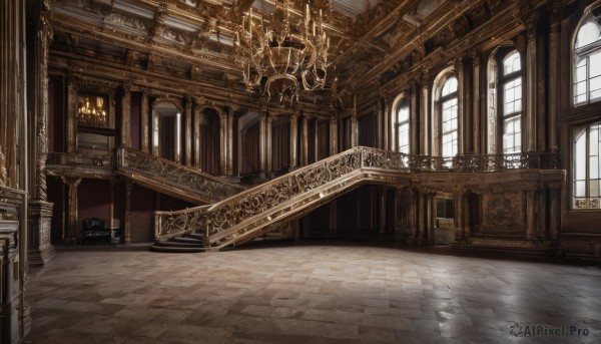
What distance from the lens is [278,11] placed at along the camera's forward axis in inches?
274

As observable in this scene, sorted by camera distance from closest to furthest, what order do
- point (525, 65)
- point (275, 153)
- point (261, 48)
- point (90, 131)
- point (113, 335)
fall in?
point (113, 335) < point (261, 48) < point (525, 65) < point (90, 131) < point (275, 153)

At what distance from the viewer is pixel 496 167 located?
29.7 ft

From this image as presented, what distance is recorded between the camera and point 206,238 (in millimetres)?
8656

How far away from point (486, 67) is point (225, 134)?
9947mm

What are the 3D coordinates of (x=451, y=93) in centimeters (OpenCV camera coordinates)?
(511, -265, 1117)

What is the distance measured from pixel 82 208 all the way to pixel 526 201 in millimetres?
13828

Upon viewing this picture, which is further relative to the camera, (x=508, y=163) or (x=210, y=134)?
(x=210, y=134)

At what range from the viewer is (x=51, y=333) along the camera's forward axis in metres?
3.05

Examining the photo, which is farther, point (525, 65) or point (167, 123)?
point (167, 123)

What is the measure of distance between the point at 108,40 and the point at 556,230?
1424 cm

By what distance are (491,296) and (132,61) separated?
43.2ft

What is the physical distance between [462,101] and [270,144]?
26.6 ft

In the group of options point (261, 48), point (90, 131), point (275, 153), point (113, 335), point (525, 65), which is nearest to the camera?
point (113, 335)

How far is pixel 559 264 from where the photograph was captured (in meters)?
7.02

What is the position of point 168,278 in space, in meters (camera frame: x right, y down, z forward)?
(-2.15, 1.73, 5.38)

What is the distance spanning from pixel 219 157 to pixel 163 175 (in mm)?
3104

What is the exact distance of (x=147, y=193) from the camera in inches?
491

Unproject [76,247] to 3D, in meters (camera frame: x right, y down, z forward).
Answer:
(-7.05, 2.37, 10.39)

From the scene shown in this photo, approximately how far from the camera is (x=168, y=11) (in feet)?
32.7

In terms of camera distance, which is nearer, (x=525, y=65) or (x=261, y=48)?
(x=261, y=48)

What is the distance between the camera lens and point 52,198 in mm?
11164

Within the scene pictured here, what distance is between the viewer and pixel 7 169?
9.82ft
